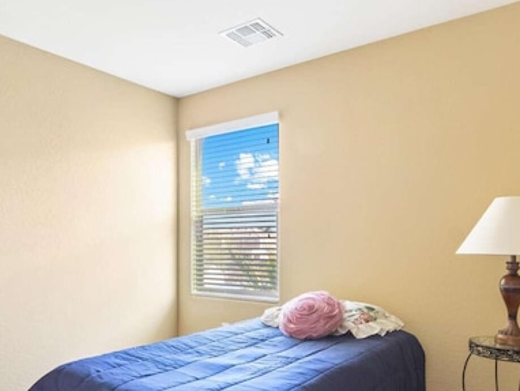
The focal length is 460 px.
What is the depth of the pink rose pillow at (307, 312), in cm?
262.5
